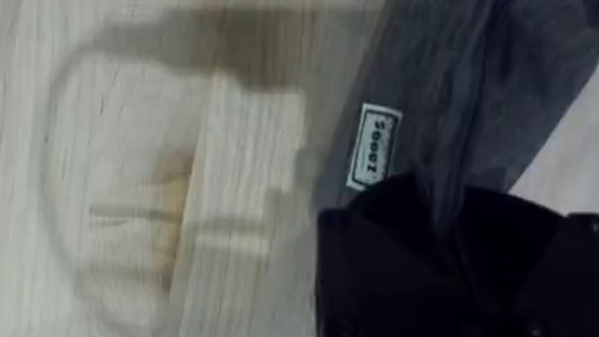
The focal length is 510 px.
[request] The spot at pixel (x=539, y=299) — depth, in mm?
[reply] 114 mm
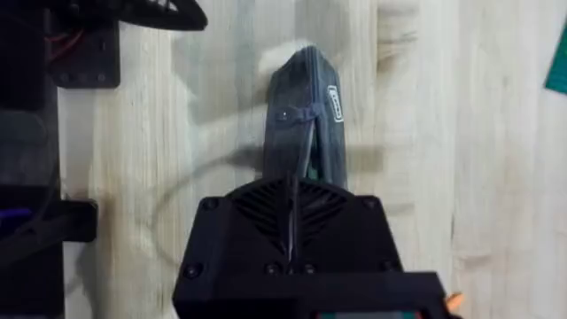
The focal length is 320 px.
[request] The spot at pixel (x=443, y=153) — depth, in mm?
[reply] 369 mm
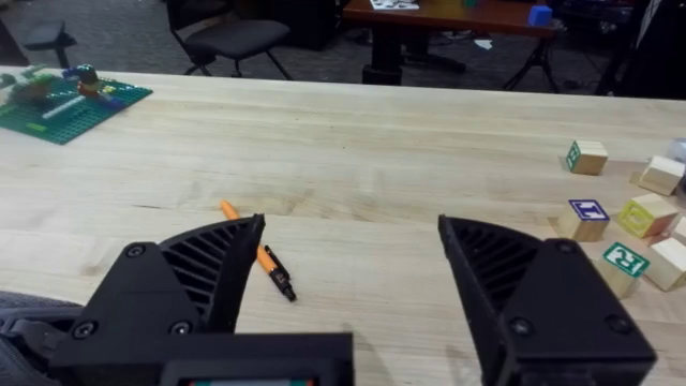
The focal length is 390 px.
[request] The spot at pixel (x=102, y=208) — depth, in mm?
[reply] 410 mm
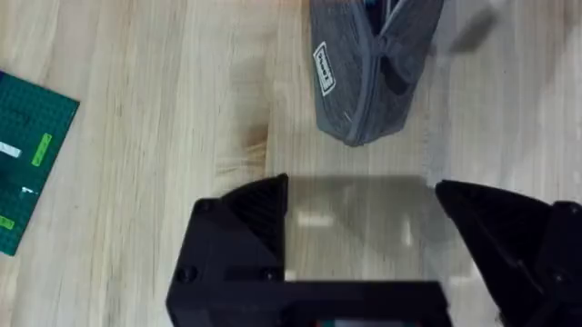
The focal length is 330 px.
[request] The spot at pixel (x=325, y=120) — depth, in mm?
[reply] 278 mm
